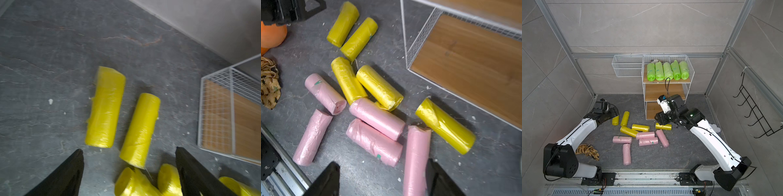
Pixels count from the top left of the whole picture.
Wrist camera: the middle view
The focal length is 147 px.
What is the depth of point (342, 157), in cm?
39.1
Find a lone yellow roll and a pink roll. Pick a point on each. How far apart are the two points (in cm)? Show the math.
Lone yellow roll: at (445, 127), depth ~ 32.0 cm
Pink roll: at (417, 161), depth ~ 31.6 cm
Gap across the image ~ 9.2 cm
Depth gap = 32.0 - 31.6 = 0.4 cm
Distance = sqrt(gap across the image**2 + depth gap**2) = sqrt(9.2**2 + 0.4**2) = 9.2 cm
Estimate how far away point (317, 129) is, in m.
0.387
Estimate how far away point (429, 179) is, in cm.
8.6
